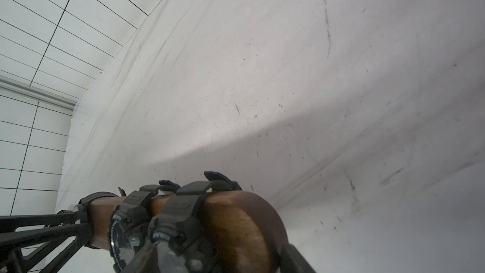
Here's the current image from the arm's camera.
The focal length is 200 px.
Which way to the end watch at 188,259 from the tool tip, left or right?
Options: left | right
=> left
